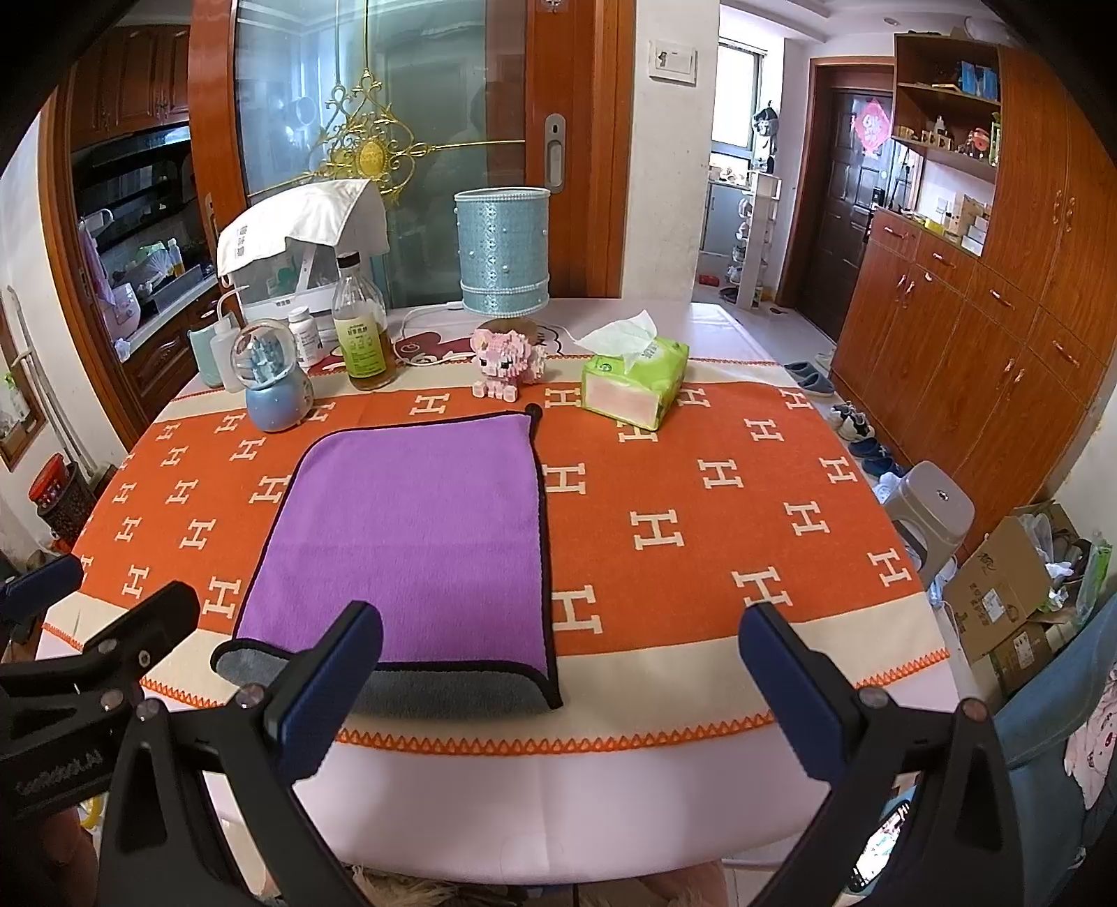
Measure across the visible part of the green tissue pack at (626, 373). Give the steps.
Physical size ≈ 11.0 cm
Edges: (588, 362), (677, 390)
Size in the image = √((677 − 588)² + (390 − 362)²) = 93 px
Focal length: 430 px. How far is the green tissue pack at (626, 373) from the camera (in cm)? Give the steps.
Depth = focal length × physical size ÷ size in the image = 430 × 11.0 ÷ 93 = 50.9 cm
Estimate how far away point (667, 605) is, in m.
0.337
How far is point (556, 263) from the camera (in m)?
0.772
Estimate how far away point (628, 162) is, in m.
0.620
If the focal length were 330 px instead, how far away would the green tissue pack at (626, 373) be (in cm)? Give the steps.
Depth = focal length × physical size ÷ size in the image = 330 × 11.0 ÷ 93 = 39.0 cm
